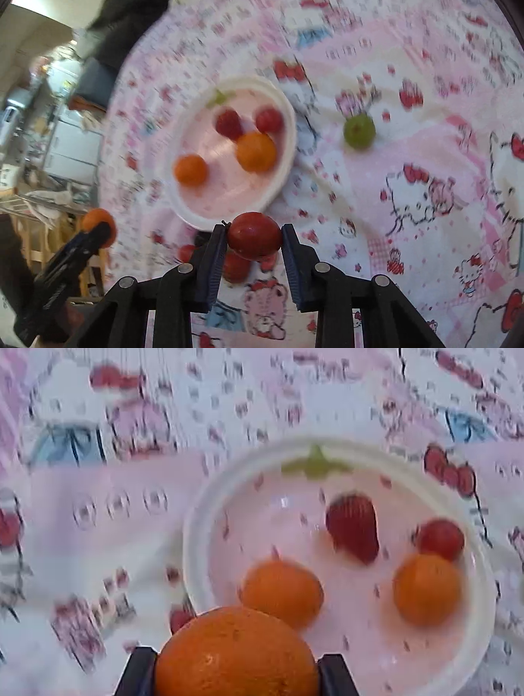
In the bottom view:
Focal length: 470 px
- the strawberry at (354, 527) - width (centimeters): 3.3
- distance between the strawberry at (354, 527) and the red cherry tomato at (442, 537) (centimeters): 5.9
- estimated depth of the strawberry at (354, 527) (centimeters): 28.6
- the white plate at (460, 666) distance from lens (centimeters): 24.2
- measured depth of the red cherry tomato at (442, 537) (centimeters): 27.9
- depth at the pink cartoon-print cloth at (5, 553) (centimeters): 24.6
